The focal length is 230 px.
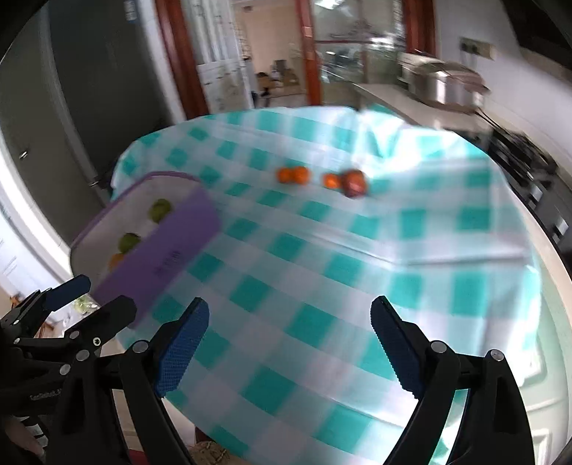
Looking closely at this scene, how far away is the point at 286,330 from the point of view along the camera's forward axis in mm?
304

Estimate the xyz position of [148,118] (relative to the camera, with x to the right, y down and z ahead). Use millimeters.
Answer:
(-709, -591, 906)

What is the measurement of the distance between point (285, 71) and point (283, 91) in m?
0.956

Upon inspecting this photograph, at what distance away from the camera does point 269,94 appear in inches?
174.85

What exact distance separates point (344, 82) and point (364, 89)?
1000 millimetres

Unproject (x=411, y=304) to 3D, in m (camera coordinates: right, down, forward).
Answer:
(0.188, 0.106, 0.292)

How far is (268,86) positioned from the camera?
4.639 meters

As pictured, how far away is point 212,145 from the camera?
624 mm

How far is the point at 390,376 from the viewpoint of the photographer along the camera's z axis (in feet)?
0.754

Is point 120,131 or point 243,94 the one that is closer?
point 120,131

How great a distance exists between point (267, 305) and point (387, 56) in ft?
5.642

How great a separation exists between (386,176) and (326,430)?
19.09 inches

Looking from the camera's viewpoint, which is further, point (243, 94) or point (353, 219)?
point (243, 94)

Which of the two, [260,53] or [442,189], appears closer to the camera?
[442,189]

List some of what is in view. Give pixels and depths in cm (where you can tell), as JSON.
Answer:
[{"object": "dark fridge", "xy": [86, 105]}, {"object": "stove", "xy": [522, 154]}, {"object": "dark red fruit", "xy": [355, 181], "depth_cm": 45.4}, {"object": "oranges", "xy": [293, 175], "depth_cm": 54.2}]

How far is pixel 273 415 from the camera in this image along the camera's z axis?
218mm

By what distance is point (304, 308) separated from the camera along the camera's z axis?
32.5 cm

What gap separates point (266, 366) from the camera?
0.268 metres
